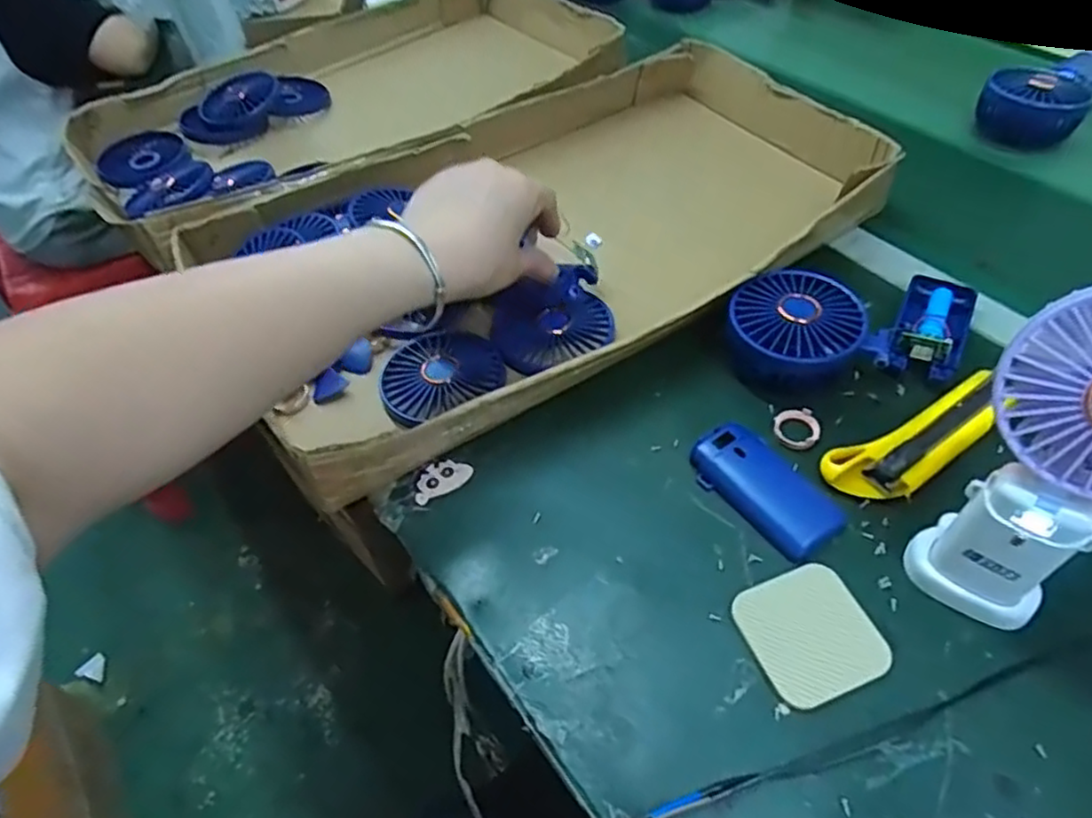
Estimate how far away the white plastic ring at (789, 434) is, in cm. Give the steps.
Edge pixels: (772, 429), (821, 429)
True size parallel to the image plane ≈ 3.2 cm
Size in the image = 821 − 772 = 49 px
Focal length ≈ 680 px
Distance from the camera = focal length × true size ÷ size in the image = 680 × 3.2 ÷ 49 = 44.4 cm
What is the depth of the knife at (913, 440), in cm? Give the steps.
Edge pixels: (821, 475), (992, 382)
True size parallel to the image plane ≈ 12.0 cm
Size in the image = √((992 − 821)² + (475 − 382)²) = 195 px
Distance from the camera = focal length × true size ÷ size in the image = 680 × 12.0 ÷ 195 = 41.8 cm
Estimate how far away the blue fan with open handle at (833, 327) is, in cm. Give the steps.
Edge pixels: (726, 327), (969, 327)
True size parallel to the image plane ≈ 16.5 cm
Size in the image = 969 − 726 = 243 px
Distance from the camera = focal length × true size ÷ size in the image = 680 × 16.5 ÷ 243 = 46.2 cm
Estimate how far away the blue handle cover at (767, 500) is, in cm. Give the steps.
Edge pixels: (703, 435), (825, 541)
True size parallel to the image plane ≈ 9.8 cm
Size in the image = √((825 − 703)² + (541 − 435)²) = 162 px
Distance from the camera = focal length × true size ÷ size in the image = 680 × 9.8 ÷ 162 = 41.1 cm
